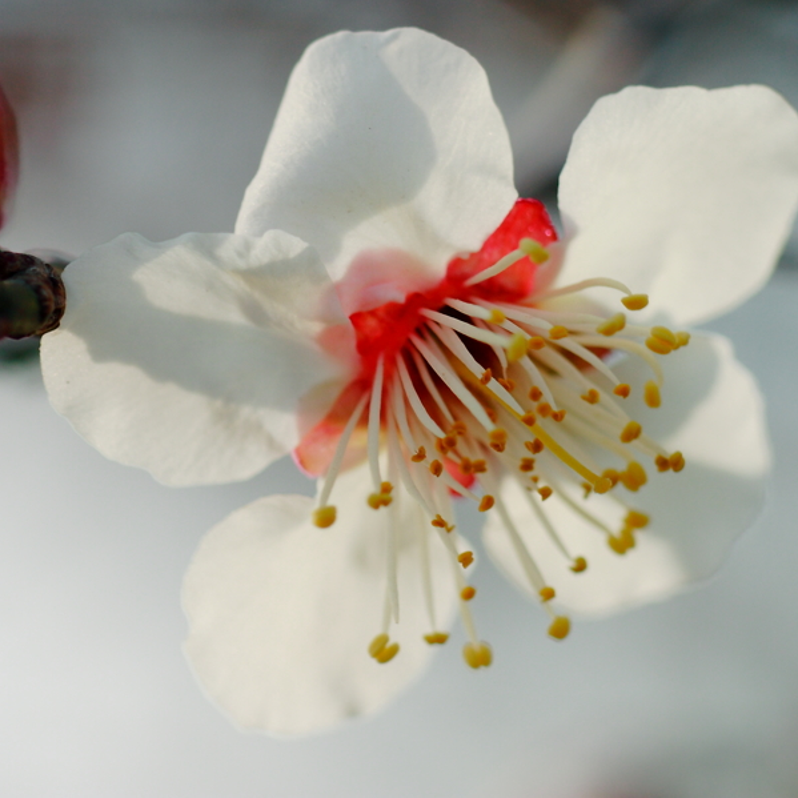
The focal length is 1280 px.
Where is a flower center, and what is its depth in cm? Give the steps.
Position in the image: (498, 416)
Edge pixels: (372, 653), (613, 281)
Size in the image = √((613 − 372)² + (653 − 281)²) = 443 px
Physical size ≈ 1.5 cm
Distance from the camera = focal length × physical size ÷ size in the image = 1280 × 1.5 ÷ 443 = 4.3 cm
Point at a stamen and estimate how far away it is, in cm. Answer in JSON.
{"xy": [375, 425], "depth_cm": 4.3}
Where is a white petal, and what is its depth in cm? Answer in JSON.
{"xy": [193, 351], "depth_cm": 4.0}
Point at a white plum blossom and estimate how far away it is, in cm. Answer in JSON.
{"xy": [441, 367], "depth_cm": 4.4}
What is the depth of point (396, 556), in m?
0.04
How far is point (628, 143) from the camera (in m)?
0.04
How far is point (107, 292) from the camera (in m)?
0.04
